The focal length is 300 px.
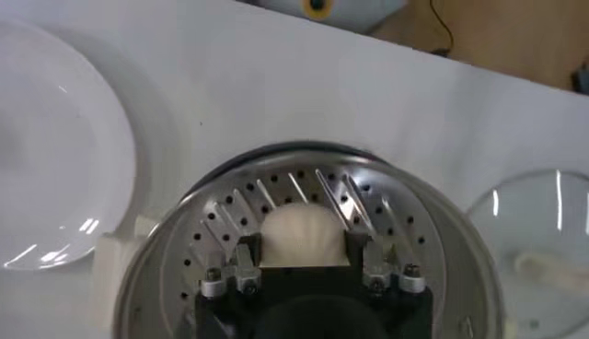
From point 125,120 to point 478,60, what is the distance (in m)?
1.065

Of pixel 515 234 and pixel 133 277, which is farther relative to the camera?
pixel 515 234

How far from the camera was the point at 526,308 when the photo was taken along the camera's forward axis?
0.489m

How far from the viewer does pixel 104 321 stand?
0.241m

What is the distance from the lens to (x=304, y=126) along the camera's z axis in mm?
412

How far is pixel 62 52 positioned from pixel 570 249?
75.7 centimetres

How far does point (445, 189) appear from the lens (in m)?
0.442

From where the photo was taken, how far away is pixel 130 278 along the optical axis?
21.7cm

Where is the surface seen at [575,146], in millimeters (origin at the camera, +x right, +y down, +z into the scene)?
(403, -42, 434)

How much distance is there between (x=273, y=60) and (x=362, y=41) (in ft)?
0.383

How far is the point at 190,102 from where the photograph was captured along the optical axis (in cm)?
39.8

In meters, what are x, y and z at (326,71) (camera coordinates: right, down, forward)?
(0.039, -0.136, 0.398)

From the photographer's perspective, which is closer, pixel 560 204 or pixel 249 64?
pixel 249 64

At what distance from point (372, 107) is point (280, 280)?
1.026 ft

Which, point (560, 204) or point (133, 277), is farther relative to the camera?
point (560, 204)

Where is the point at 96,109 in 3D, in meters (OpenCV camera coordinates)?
(-0.254, -0.083, 0.380)

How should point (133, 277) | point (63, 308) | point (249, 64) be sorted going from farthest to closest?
point (63, 308) > point (249, 64) > point (133, 277)

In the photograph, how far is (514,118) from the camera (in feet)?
1.382

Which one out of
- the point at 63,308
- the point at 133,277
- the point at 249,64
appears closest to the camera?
the point at 133,277

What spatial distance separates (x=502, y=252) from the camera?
46.4 cm

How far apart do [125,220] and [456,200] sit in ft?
1.565

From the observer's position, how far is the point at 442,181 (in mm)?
438

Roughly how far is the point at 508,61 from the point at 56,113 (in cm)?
122.1
